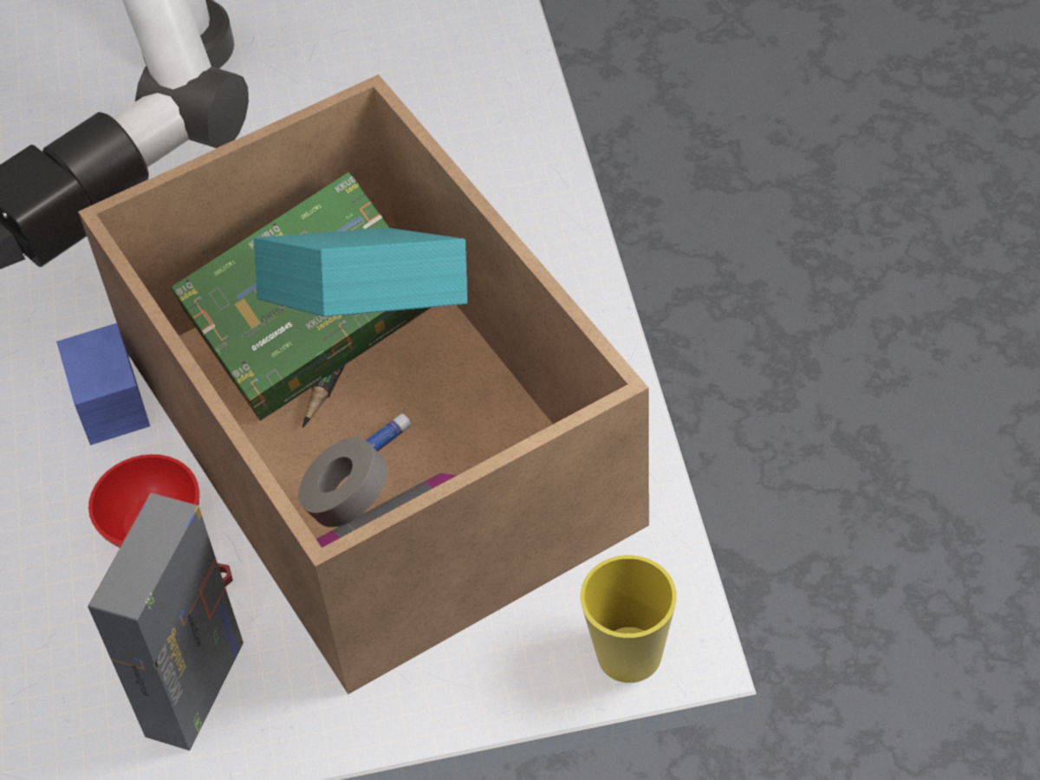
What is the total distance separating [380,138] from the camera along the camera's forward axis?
61.76 inches

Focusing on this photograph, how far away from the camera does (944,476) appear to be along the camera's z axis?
2358mm

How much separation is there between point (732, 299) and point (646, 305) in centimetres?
11.3

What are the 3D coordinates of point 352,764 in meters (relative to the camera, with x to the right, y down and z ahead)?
(-0.117, 0.262, 1.352)

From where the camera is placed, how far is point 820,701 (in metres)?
2.180

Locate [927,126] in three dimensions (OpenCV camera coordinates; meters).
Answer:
(0.573, -0.371, 2.723)

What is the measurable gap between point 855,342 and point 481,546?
124.5 centimetres

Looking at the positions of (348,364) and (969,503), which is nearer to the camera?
(348,364)

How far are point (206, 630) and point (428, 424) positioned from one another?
10.78 inches

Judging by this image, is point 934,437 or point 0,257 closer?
point 0,257

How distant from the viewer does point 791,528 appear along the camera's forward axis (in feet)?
7.624

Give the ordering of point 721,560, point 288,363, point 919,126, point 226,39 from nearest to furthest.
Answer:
point 288,363, point 226,39, point 721,560, point 919,126

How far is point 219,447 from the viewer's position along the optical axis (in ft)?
4.527

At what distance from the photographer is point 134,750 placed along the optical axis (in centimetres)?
136.8

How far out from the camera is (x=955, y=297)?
8.298 ft

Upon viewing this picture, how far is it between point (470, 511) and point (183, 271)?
1.245ft

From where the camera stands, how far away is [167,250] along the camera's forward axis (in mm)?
1522
